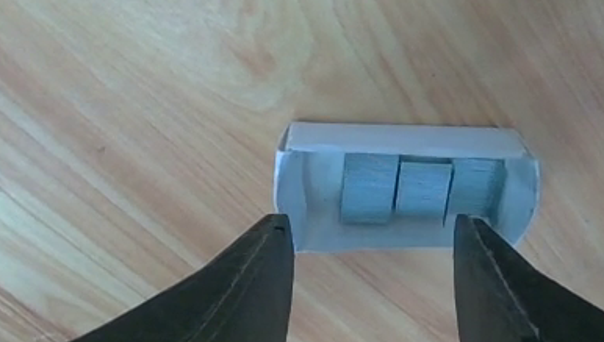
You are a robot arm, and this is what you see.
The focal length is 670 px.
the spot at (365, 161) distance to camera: 0.152 meters
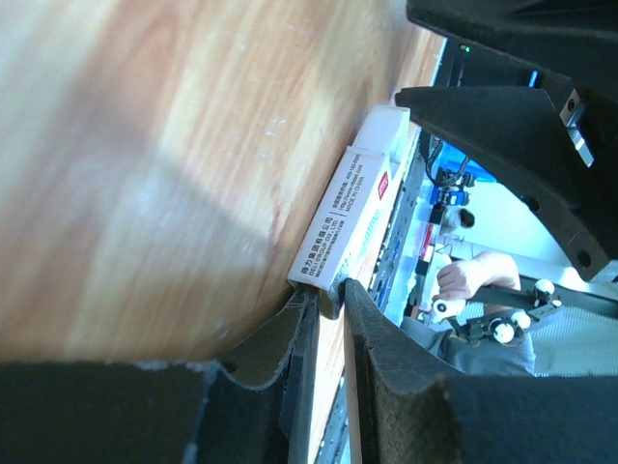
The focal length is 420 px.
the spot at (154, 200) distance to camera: 0.063 meters
